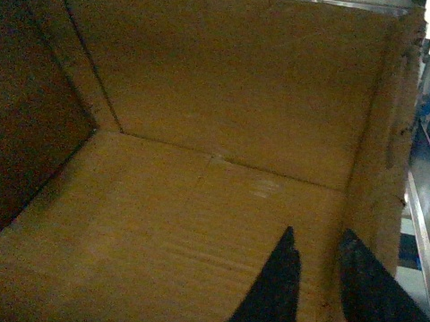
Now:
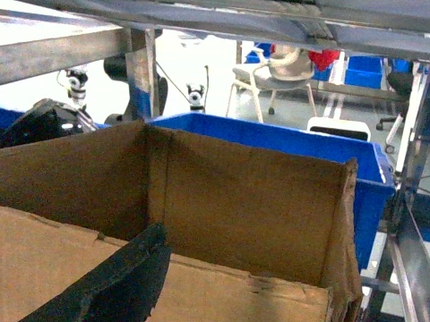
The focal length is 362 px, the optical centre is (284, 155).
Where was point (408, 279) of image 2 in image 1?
[421, 203]
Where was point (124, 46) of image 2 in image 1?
out of view
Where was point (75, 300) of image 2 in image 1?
on the gripper
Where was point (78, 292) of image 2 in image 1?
on the gripper
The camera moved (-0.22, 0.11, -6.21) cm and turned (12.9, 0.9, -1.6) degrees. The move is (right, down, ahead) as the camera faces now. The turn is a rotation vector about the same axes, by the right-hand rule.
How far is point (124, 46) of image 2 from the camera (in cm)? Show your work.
Match in image 1: out of view, so can't triangulate
Depth ≈ 80.2 cm
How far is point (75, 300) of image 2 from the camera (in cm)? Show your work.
Match in image 1: it moves with the camera, so can't triangulate
Depth ≈ 6.9 cm
